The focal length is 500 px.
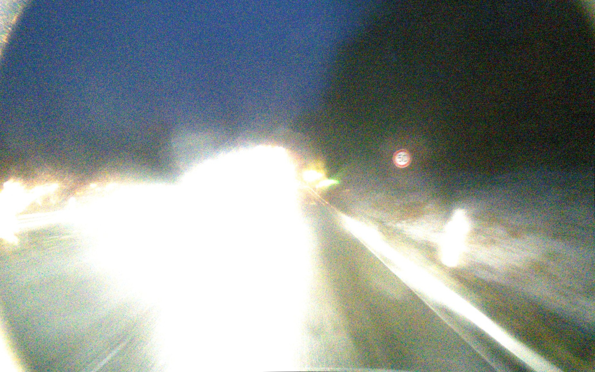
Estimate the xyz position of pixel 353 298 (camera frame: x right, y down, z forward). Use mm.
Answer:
(681, 1470, 6655)

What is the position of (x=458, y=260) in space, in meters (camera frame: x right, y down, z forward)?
(2.81, 1.33, 9.00)

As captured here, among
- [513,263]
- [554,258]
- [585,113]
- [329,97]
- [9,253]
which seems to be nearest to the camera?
[554,258]

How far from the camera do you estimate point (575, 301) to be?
605cm

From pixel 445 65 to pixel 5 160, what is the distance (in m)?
15.2

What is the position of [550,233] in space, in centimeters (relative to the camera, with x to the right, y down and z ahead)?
(431, 84, 870)

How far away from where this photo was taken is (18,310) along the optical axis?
5954 millimetres

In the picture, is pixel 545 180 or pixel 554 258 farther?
pixel 545 180

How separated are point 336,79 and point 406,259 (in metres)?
44.3

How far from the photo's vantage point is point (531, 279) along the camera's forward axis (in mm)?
7218

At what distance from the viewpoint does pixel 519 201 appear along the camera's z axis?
11.5 meters

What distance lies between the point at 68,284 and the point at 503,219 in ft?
28.0

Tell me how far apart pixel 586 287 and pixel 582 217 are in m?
2.64

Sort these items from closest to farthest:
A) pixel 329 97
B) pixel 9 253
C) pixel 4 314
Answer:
1. pixel 4 314
2. pixel 9 253
3. pixel 329 97

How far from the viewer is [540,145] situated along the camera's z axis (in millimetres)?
12931

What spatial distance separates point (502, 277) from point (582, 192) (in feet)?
10.2

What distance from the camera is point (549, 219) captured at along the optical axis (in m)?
9.25

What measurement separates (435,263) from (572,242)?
7.37 ft

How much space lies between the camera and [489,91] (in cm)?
1551

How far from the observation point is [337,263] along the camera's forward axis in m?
9.65

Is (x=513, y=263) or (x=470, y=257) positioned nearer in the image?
(x=513, y=263)

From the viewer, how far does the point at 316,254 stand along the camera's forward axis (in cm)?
1067

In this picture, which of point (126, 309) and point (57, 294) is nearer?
point (126, 309)
